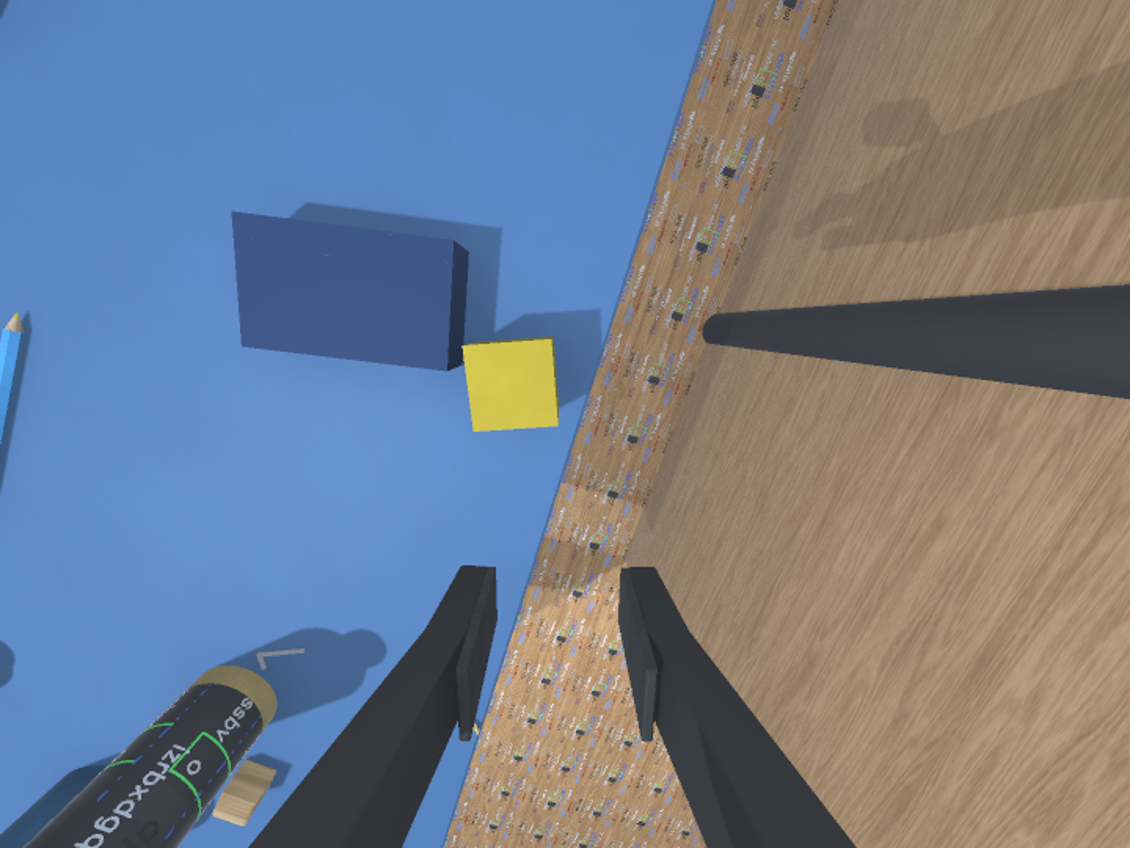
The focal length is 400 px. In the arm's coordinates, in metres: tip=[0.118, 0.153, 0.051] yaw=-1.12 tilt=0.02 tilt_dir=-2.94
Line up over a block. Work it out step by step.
Block: pixel (512, 383)
Going straight down, the gripper lands at: (560, 449)
Gap right in the image ≈ -0.025 m
Gap up in the image ≈ 0.048 m
Image right, in the arm's axes = (cos(yaw), sin(yaw)) = (cos(-1.12), sin(-1.12)) = (0.436, -0.900)
Image up, in the arm's axes = (-sin(yaw), cos(yaw)) = (0.900, 0.436)
Move = gap right × image right + gap up × image up = -0.025 × (0.436, -0.900) + 0.048 × (0.900, 0.436) = (0.032, 0.043) m
Target = tip + move = (0.118, 0.153) + (0.032, 0.043) = (0.150, 0.196) m
Length of the move = √(0.032² + 0.043²) = 0.054 m
Lined up already (within 0.02 m)? 0.054 ≥ 0.02, so no
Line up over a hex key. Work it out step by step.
Hex key: pixel (277, 652)
Going straight down, the gripper lands at: (560, 449)
Gap right in the image ≈ -0.202 m
Gap up in the image ≈ -0.156 m
Image right, in the arm's axes = (cos(yaw), sin(yaw)) = (cos(-1.12), sin(-1.12)) = (0.436, -0.900)
Image up, in the arm's axes = (-sin(yaw), cos(yaw)) = (0.900, 0.436)
Move = gap right × image right + gap up × image up = -0.202 × (0.436, -0.900) + (-0.156) × (0.900, 0.436) = (-0.228, 0.114) m
Target = tip + move = (0.118, 0.153) + (-0.228, 0.114) = (-0.110, 0.267) m
Length of the move = √((-0.228)² + 0.114²) = 0.255 m
Lined up already (within 0.02 m)? 0.255 ≥ 0.02, so no
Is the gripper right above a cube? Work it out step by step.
Cube: pixel (244, 792)
Going straight down, the gripper lands at: (560, 449)
Gap right in the image ≈ -0.231 m
Gap up in the image ≈ -0.264 m
Image right, in the arm's axes = (cos(yaw), sin(yaw)) = (cos(-1.12), sin(-1.12)) = (0.436, -0.900)
Image up, in the arm's axes = (-sin(yaw), cos(yaw)) = (0.900, 0.436)
Move = gap right × image right + gap up × image up = -0.231 × (0.436, -0.900) + (-0.264) × (0.900, 0.436) = (-0.338, 0.093) m
Target = tip + move = (0.118, 0.153) + (-0.338, 0.093) = (-0.220, 0.246) m
Length of the move = √((-0.338)² + 0.093²) = 0.351 m
Lined up (within 0.02 m)? 0.351 ≥ 0.02, so no
